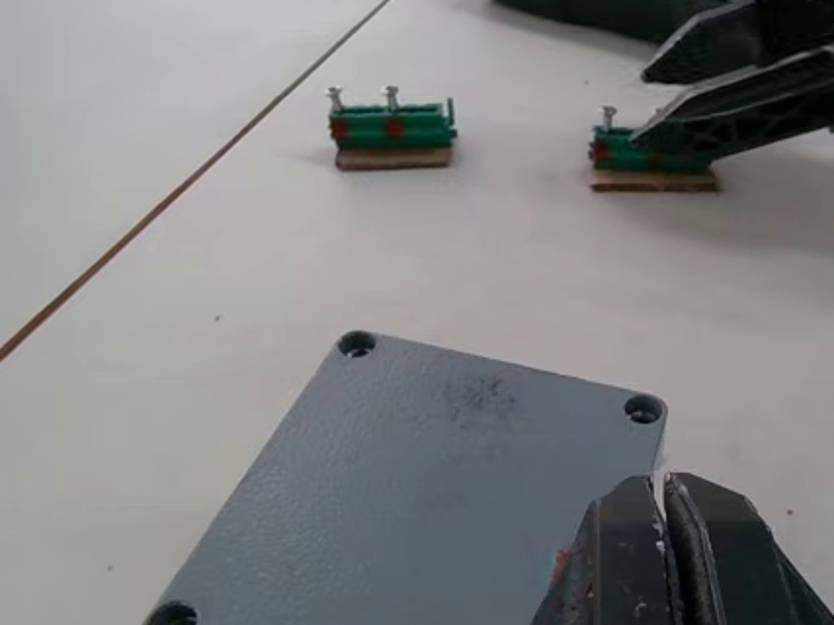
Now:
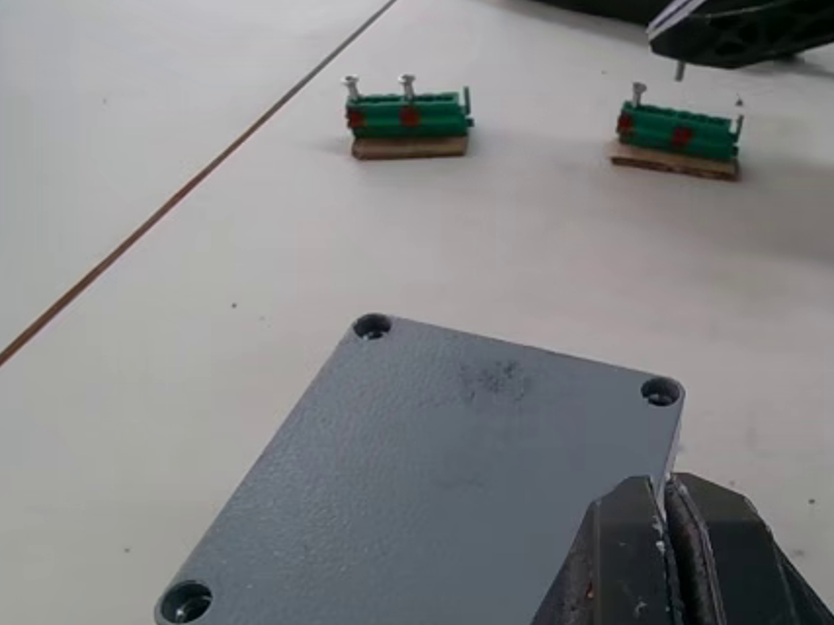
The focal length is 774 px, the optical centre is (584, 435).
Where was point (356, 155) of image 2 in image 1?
[339, 166]
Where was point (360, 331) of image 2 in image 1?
[344, 348]
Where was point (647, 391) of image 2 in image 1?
[630, 408]
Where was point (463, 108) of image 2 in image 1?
[447, 119]
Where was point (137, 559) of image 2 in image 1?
[121, 576]
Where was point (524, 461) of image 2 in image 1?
[508, 480]
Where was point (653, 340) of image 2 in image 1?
[636, 353]
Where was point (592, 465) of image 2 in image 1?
[575, 483]
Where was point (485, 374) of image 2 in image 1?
[469, 391]
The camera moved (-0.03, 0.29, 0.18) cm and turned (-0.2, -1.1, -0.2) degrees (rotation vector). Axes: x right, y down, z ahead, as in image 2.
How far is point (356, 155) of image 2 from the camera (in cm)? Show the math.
Match in image 1: (339, 166)
Lens distortion: small
Corrected for the turn = (339, 166) rotated by (0.2, 1.1, 0.2) degrees = (356, 164)
Parallax in y = 164 - 155 = 9 px, too small to triangulate
Estimated depth ≈ 29.4 cm
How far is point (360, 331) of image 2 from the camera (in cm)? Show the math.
Match in image 1: (344, 348)
Lens distortion: small
Corrected for the turn = (344, 348) rotated by (0.2, 1.1, 0.2) degrees = (360, 345)
Parallax in y = 345 - 331 = 14 px
Pixels from centre = 345 - 435 = -90 px
Depth = (focal length × move down - pixels from centre × move ahead) / parallax = (774 × 0.29 - (-90) × 0.18) / 14 = (224.46 - (-16.2)) / 14 = 240.66 / 14 = 17.2 cm
